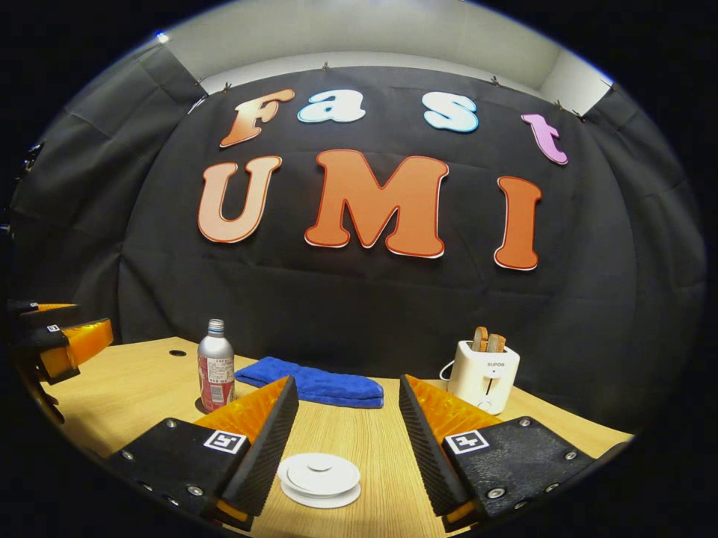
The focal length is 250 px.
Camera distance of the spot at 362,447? The depth is 28.0 cm.
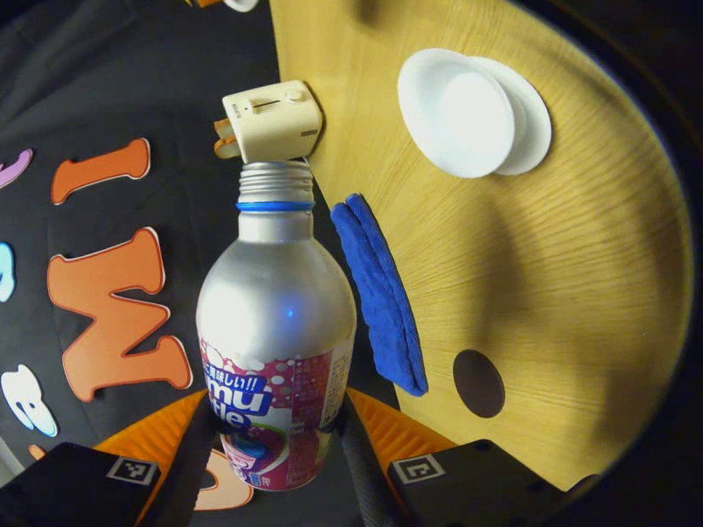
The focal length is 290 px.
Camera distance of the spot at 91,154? The depth is 36.1 cm.
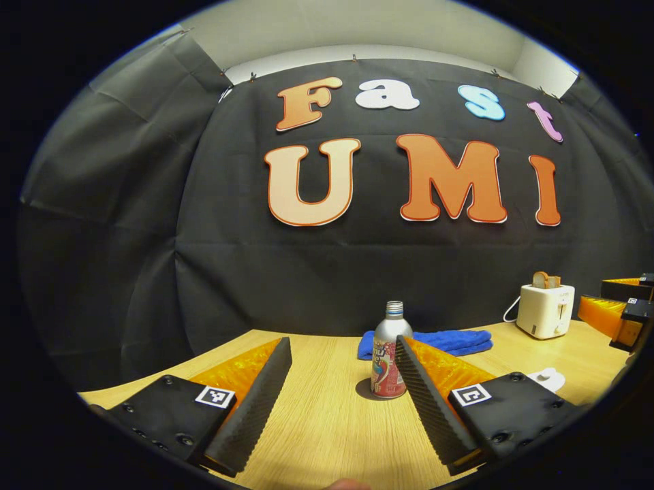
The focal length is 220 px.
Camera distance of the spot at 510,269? The depth is 52.1 cm.
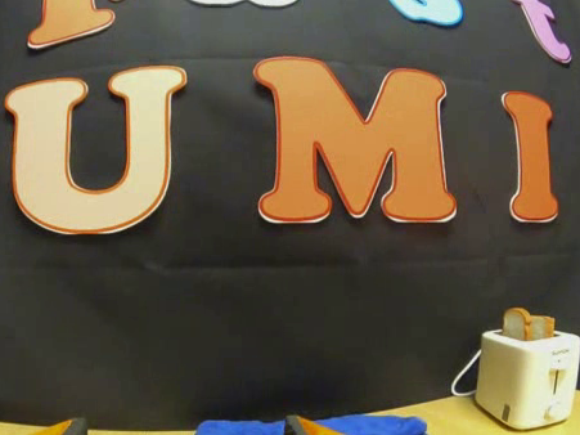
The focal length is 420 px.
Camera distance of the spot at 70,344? The depth is 48.8 cm.
